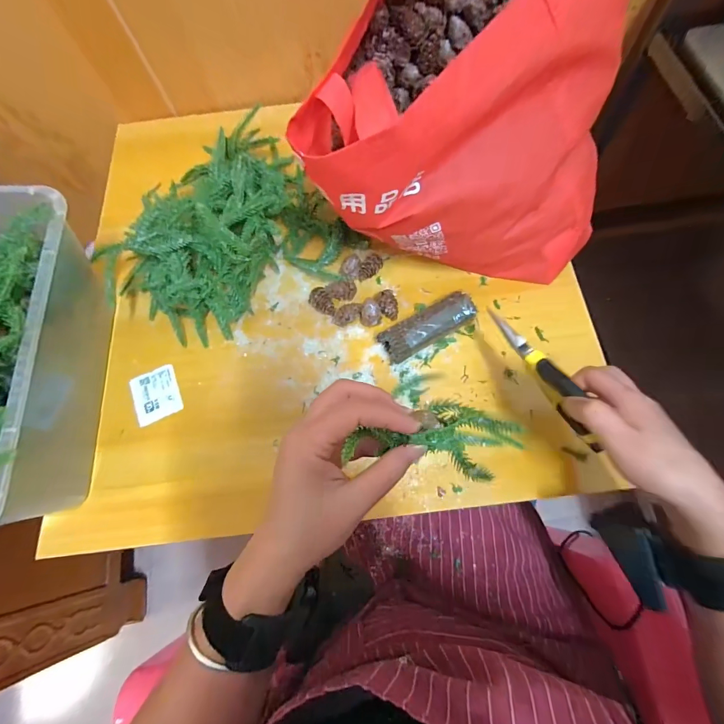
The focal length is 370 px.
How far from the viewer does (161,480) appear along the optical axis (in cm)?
38.2

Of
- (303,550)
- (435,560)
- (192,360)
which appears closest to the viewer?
(303,550)

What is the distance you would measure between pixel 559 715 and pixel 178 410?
1.319 feet

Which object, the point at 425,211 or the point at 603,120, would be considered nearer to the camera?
the point at 425,211

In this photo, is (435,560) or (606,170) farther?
(606,170)

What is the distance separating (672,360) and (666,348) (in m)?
0.021

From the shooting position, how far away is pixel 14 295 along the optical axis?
30.4 centimetres

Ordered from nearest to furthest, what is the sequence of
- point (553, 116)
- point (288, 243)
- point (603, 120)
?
1. point (553, 116)
2. point (288, 243)
3. point (603, 120)

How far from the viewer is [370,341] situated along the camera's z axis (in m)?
0.419

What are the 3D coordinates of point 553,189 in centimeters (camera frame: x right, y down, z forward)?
(19.3, -17.3, 36.2)

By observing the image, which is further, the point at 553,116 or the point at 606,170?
the point at 606,170

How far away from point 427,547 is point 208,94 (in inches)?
27.38

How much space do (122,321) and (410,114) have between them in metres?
0.405

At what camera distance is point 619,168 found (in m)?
0.605

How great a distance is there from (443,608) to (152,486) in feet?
1.047

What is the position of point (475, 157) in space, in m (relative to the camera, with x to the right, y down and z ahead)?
(0.100, -0.180, 0.320)

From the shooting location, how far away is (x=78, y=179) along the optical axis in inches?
25.84

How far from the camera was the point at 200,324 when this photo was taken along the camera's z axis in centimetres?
42.5

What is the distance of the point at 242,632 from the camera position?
208mm

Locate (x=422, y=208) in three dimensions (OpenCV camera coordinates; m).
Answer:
(0.057, -0.143, 0.339)

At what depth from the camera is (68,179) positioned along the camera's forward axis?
658mm

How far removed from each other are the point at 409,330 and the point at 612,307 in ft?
1.608

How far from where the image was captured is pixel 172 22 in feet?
1.586
